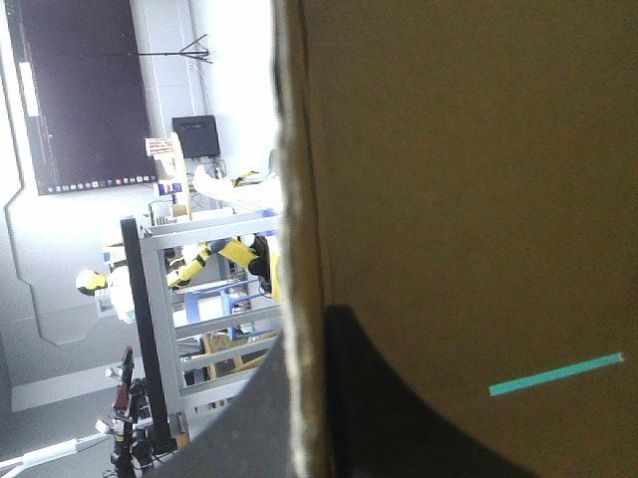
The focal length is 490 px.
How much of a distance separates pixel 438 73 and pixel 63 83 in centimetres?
584.9

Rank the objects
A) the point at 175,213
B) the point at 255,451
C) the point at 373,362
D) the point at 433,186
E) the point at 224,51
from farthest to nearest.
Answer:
1. the point at 224,51
2. the point at 175,213
3. the point at 433,186
4. the point at 373,362
5. the point at 255,451

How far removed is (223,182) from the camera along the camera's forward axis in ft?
7.575

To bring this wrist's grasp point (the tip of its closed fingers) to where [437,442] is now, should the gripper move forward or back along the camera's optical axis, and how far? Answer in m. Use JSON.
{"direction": "back", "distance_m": 0.055}

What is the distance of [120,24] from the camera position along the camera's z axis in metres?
5.287

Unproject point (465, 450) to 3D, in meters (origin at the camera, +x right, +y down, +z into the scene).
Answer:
(0.019, 0.030, 0.063)

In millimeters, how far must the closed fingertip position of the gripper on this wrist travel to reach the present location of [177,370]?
1678

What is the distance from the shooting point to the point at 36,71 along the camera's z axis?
512.2 cm

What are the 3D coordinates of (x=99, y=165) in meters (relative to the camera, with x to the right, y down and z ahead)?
(-2.361, -0.533, 5.426)

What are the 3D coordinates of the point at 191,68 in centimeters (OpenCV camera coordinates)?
(-137.8, -163.8, 553.5)

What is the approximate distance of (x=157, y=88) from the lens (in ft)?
17.940

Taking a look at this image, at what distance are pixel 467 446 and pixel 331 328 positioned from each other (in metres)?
0.043

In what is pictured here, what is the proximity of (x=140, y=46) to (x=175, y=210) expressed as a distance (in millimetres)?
2931

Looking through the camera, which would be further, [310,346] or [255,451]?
[310,346]

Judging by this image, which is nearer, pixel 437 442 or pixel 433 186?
pixel 437 442

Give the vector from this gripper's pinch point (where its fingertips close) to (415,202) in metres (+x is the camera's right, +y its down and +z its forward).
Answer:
(0.035, -0.036, 0.062)

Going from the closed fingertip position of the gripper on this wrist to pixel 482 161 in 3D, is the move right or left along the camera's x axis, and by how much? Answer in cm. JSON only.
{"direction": "right", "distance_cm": 6.3}

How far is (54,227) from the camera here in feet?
17.612

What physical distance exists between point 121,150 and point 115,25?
1321 millimetres

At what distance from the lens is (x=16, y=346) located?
5.372 m

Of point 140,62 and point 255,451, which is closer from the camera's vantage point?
point 255,451

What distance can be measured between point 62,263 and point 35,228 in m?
0.462

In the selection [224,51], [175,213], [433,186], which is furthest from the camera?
[224,51]

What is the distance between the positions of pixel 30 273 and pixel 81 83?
2112 millimetres

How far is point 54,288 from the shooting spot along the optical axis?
5.451m

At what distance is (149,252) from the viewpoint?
5.201 feet

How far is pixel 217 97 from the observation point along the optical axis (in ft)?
16.862
